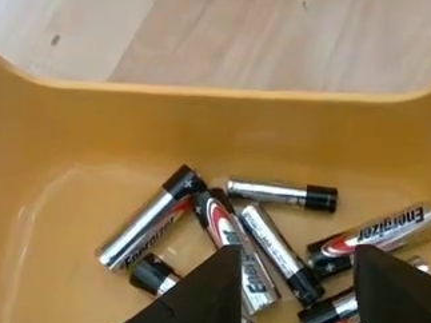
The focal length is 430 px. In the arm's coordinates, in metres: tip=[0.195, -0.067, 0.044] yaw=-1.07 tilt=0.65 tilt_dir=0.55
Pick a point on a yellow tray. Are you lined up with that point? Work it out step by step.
Yellow tray: at (228, 120)
Spot straight below the gripper: (291, 286)
Offset right in the image ≈ -0.021 m
Offset up in the image ≈ 0.056 m
Image right, in the arm's axes = (cos(yaw), sin(yaw)) = (cos(-1.07), sin(-1.07)) = (0.480, -0.877)
Image up, in the arm's axes = (-sin(yaw), cos(yaw)) = (0.877, 0.480)
Move = offset right × image right + offset up × image up = -0.021 × (0.480, -0.877) + 0.056 × (0.877, 0.480) = (0.039, 0.045) m
Goal = tip + move = (0.195, -0.067) + (0.039, 0.045) = (0.234, -0.022) m
Length of the move = √(0.039² + 0.045²) = 0.060 m
Lined up (within 0.02 m)? 0.060 ≥ 0.02, so no
